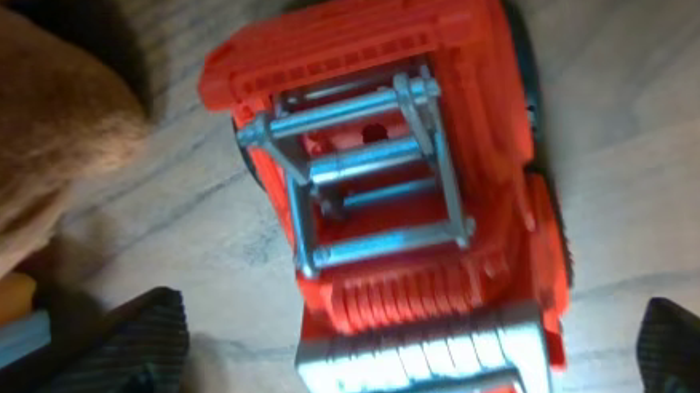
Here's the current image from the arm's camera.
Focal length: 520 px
How big a vertical shift, in the gripper's frame, aims the gripper at the brown teddy bear, in cm? Answer in JSON. Positive means down.
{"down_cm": -3.5}
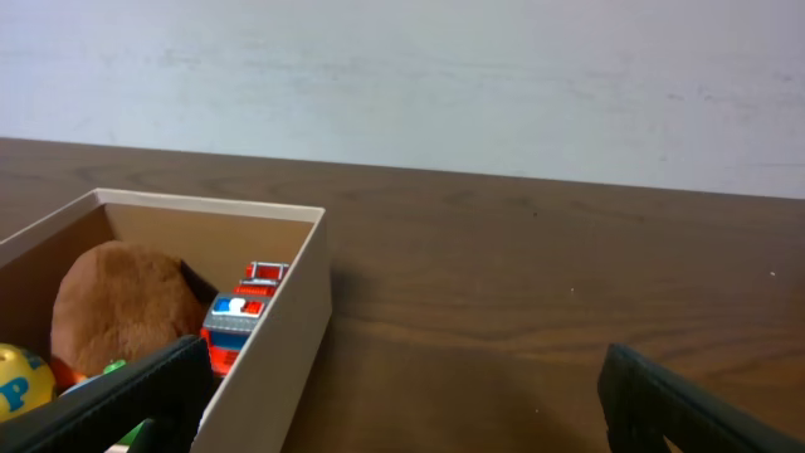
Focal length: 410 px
How big a vertical shift, in the gripper's frame, aims the gripper at the lettered ball, in cm? Answer in JSON. Positive means down.
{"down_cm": 8.5}
